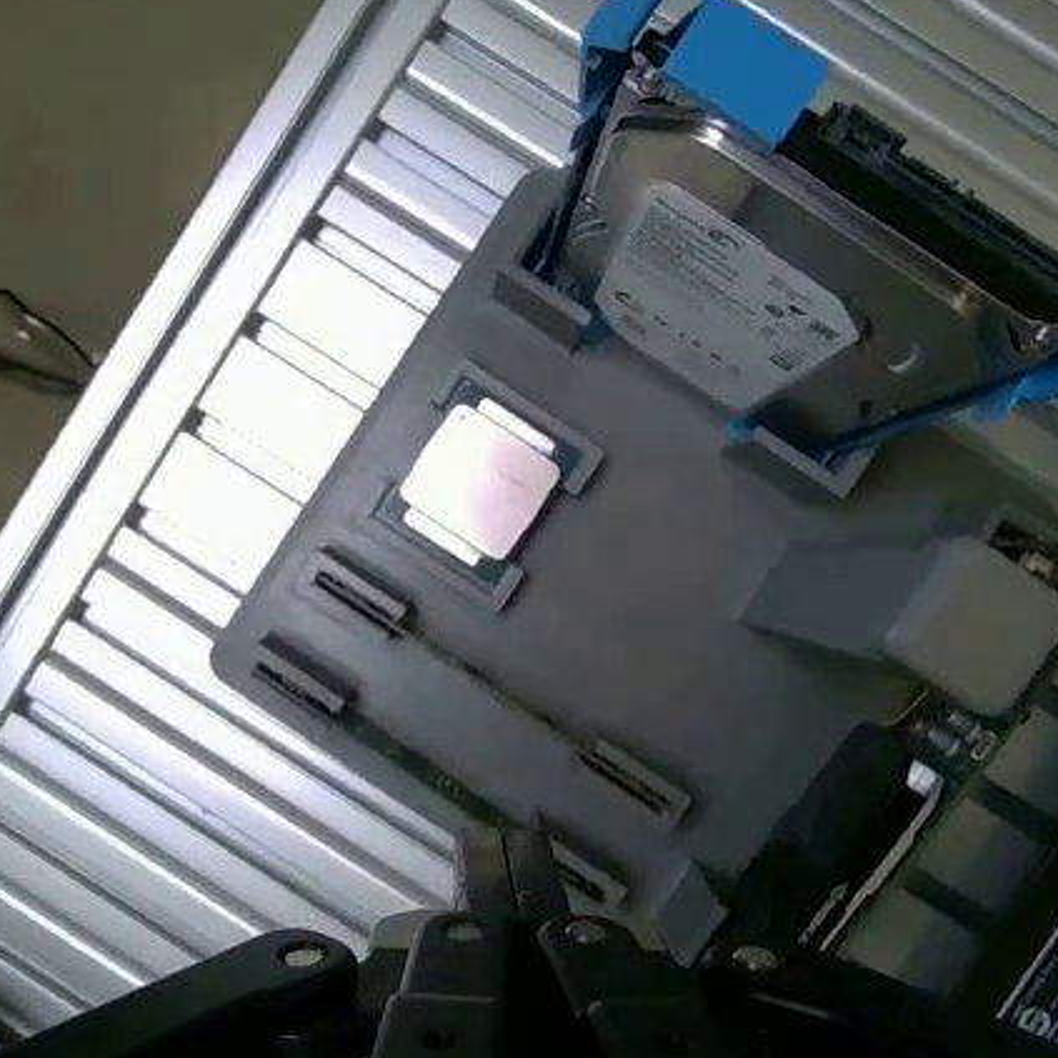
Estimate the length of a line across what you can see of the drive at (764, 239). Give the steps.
Actual span ~ 9.7 cm
Endpoints: (605, 133), (983, 387)
Apparent span = sqrt((983 - 605)**2 + (387 - 133)**2) = 455 px
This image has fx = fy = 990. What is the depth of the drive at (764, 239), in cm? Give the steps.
Distance from the camera = focal length * actual span / apparent span = 990 * 9.7 / 455 = 21.1 cm
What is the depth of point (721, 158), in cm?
19.0
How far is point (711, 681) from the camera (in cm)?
33.4
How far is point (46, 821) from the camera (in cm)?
35.7
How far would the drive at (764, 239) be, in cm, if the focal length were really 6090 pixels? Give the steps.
Distance from the camera = focal length * actual span / apparent span = 6090 * 9.7 / 455 = 129.8 cm
